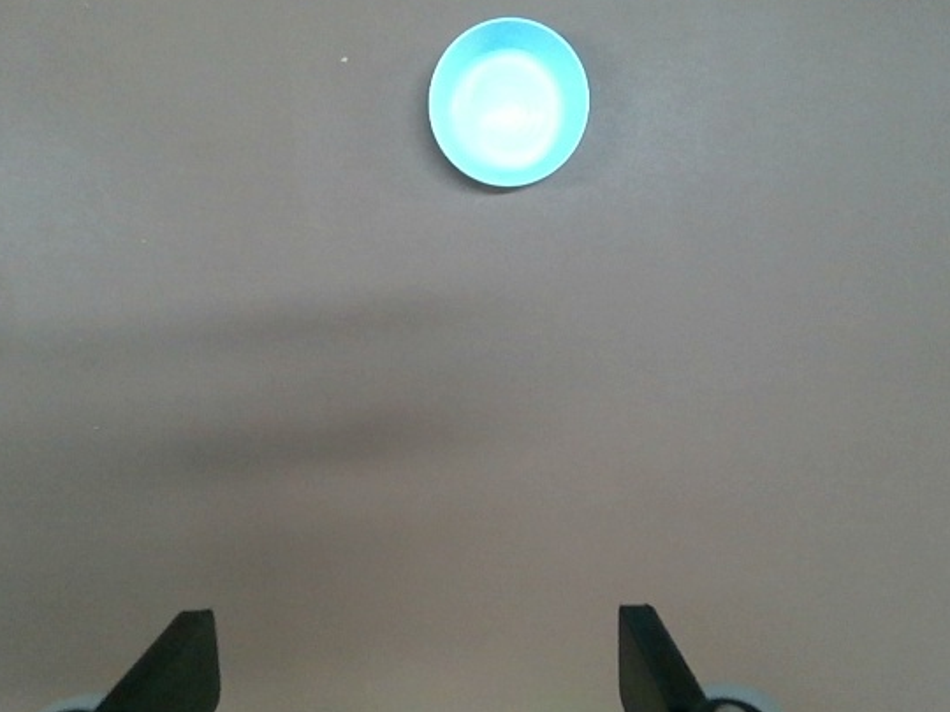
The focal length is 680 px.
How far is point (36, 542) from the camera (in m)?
0.638
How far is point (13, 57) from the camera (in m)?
0.548
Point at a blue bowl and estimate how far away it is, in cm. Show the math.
Position in the image: (507, 94)
Edges: (509, 18), (509, 185)
Apparent span = 185 - 18 = 167 px
Actual span ≈ 12.5 cm
Distance from the camera = focal length · actual span / apparent span = 680 · 12.5 / 167 = 50.9 cm
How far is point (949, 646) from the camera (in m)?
0.644
